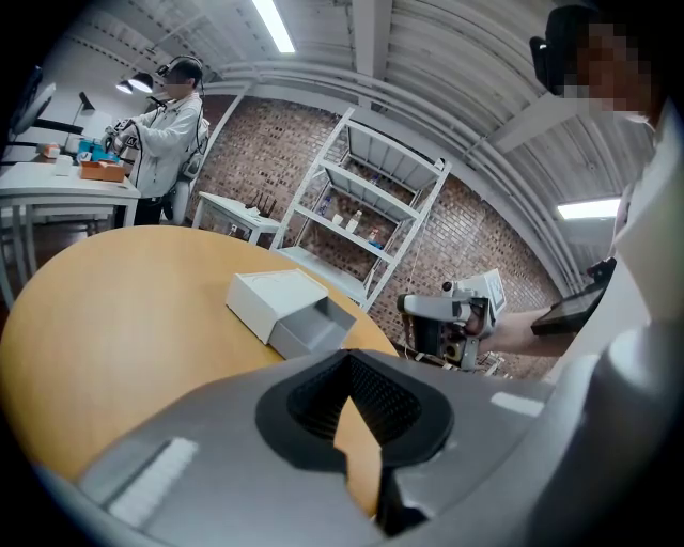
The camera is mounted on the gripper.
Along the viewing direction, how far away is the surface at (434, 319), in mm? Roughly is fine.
Roughly 202 millimeters.

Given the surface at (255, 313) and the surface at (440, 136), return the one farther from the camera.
The surface at (440, 136).

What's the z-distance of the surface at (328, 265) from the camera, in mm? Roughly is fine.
Roughly 1722 millimeters.

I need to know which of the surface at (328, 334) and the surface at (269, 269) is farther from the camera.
The surface at (269, 269).

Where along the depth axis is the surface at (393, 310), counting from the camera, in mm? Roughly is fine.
Roughly 1959 millimeters.

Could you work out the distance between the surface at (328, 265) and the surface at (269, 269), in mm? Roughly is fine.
Roughly 1130 millimeters.

